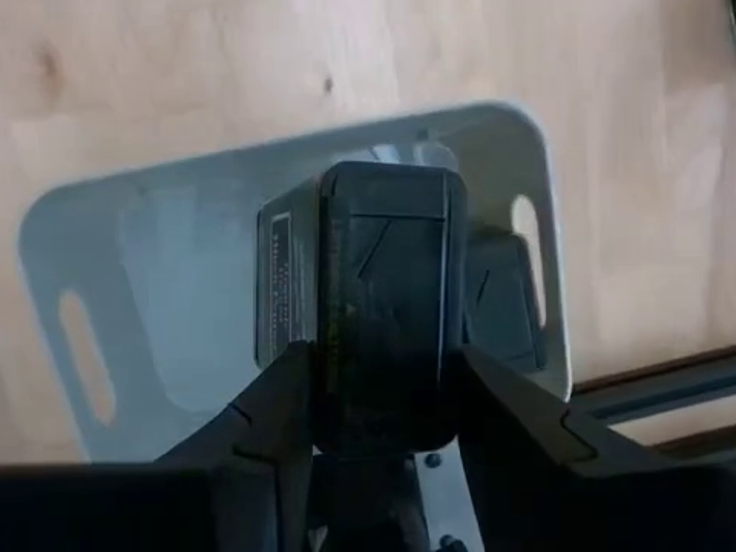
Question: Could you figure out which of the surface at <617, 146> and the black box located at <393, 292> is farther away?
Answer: the surface at <617, 146>

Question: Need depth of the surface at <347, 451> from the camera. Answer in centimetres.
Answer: 9.5 centimeters

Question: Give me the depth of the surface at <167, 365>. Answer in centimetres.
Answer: 26.2 centimeters

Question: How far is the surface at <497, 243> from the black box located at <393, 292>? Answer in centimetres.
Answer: 10.5 centimeters

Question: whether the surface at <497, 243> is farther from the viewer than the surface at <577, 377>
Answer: nope

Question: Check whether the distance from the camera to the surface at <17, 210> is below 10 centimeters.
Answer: nope

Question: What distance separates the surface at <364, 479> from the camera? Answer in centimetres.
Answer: 24.3 centimeters

